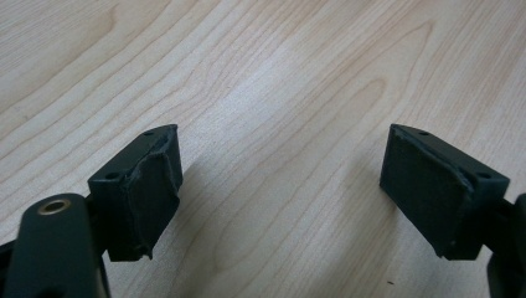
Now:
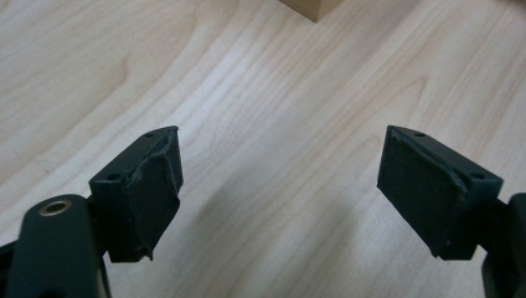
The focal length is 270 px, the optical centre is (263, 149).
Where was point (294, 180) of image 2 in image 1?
[292, 123]
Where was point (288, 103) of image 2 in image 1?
[285, 48]
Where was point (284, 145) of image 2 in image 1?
[281, 89]
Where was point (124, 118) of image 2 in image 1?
[110, 65]
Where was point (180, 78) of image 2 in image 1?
[170, 26]
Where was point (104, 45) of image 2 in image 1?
out of view
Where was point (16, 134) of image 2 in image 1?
out of view
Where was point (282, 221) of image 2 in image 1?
[279, 163]
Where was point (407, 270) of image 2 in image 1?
hidden
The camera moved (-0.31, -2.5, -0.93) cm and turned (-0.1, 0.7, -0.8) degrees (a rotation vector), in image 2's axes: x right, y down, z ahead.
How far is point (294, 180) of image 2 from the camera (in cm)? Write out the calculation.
Same point in image 1: (292, 123)
Lens distortion: small
Without the rotation = (292, 123) rotated by (0.1, -0.7, 0.8) degrees = (289, 123)
Shift in y = 123 - 180 = -57 px
Pixels from centre = 123 - 149 = -26 px
Depth = (focal length * move down - pixels from centre * move ahead) / shift = (270 * (-2.5) - (-26) * (-0.93)) / (-57) = (-675 - 24.18) / (-57) = -699.18 / (-57) = 12.3 cm
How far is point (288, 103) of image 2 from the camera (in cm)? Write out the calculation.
Same point in image 1: (285, 48)
Lens distortion: small
Without the rotation = (285, 48) rotated by (0.1, -0.7, 0.8) degrees = (283, 48)
Shift in y = 48 - 103 = -55 px
Pixels from centre = 48 - 149 = -101 px
Depth = (focal length * move down - pixels from centre * move ahead) / shift = (270 * (-2.5) - (-101) * (-0.93)) / (-55) = (-675 - 93.93) / (-55) = -768.93 / (-55) = 14.0 cm
